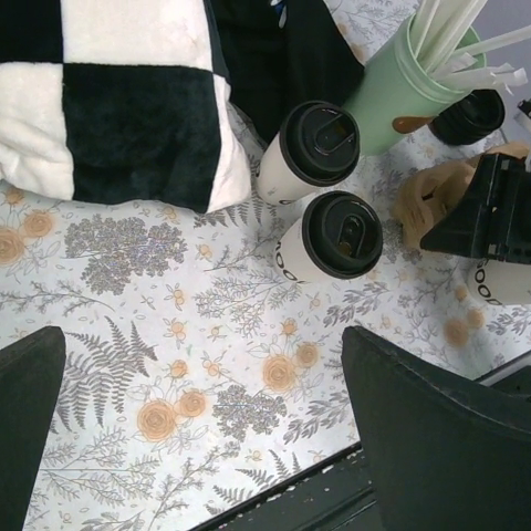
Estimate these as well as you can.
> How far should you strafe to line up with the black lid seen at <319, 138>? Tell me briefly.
For the black lid seen at <319, 138>: 108mm right.
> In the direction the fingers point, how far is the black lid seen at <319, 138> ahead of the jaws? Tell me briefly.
324mm.
